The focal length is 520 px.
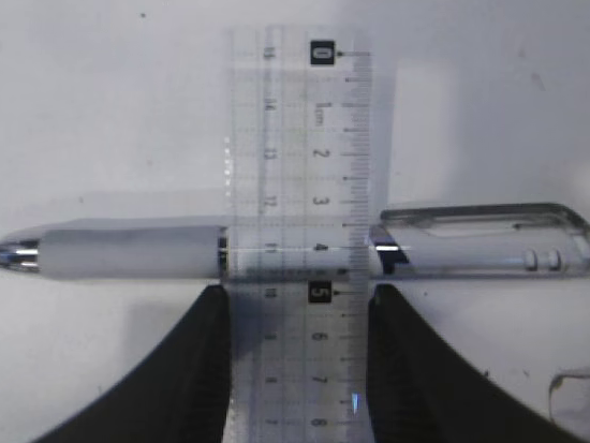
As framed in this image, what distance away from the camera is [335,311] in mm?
119

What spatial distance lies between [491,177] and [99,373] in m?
0.100

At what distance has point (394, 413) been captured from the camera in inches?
3.81

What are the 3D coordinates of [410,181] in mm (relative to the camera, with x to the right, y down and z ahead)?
(26, -9, 118)

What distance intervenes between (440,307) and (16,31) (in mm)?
113

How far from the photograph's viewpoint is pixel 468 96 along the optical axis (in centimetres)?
11.6

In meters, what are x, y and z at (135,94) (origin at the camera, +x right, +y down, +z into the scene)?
(-0.035, -0.028, 0.116)

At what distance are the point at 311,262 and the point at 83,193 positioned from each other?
2.10 inches

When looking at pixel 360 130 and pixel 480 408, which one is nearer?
pixel 480 408

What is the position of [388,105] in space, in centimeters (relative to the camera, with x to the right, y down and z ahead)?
(2.1, -2.6, 11.6)

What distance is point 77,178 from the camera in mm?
118

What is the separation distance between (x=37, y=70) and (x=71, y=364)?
0.217ft

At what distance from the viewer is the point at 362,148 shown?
115 millimetres

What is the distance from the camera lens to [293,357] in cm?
12.2

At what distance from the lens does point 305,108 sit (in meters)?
0.113

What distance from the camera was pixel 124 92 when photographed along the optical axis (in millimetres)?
116

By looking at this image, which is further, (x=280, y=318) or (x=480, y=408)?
(x=280, y=318)

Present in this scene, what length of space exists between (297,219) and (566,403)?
75mm

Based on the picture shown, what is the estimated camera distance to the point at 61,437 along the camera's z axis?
0.069m

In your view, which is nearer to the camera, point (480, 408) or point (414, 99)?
point (480, 408)
